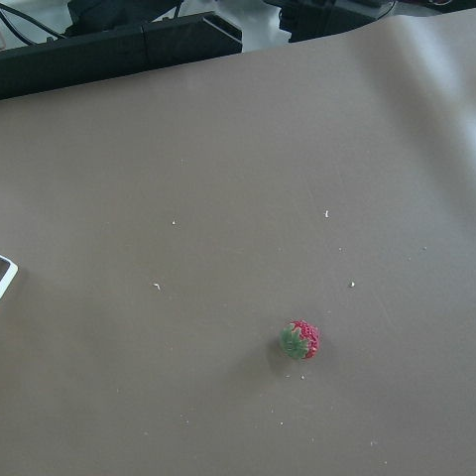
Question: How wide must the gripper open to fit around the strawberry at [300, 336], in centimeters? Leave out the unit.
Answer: 3.1

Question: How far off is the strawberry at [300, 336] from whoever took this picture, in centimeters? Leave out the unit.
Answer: 37.5

